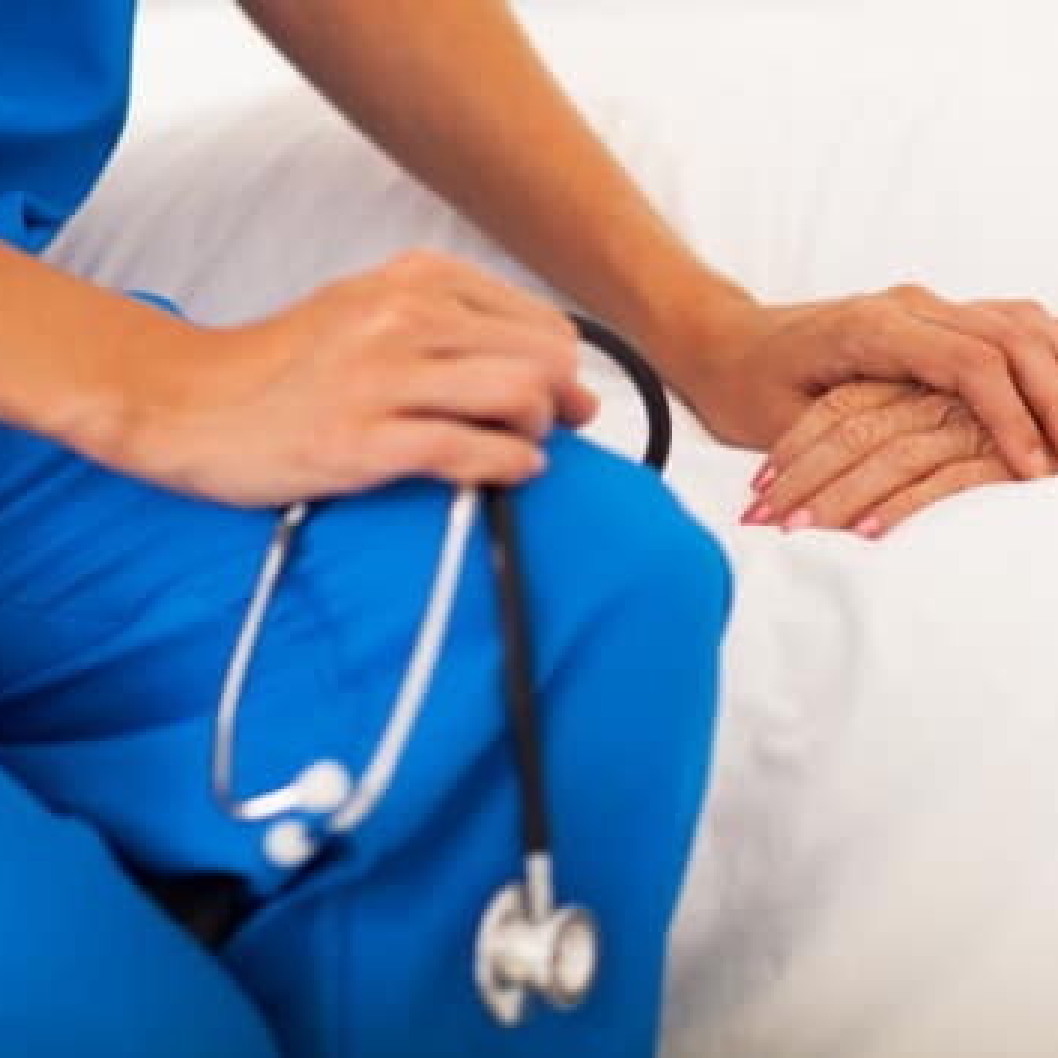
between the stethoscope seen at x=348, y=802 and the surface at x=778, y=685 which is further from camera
surface at x=778, y=685
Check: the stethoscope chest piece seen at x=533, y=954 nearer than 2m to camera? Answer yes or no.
Yes.
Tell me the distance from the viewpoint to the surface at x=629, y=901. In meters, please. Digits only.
1.315
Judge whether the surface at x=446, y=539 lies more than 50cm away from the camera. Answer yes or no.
Yes.
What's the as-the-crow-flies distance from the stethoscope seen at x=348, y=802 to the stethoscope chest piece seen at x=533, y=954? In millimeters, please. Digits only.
96
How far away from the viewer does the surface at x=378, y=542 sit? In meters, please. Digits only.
1.269
